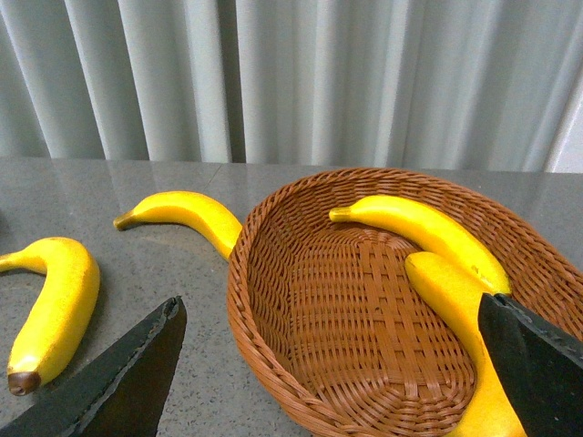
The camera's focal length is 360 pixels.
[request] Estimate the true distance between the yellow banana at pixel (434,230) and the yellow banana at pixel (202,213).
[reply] It's about 24.4 centimetres.
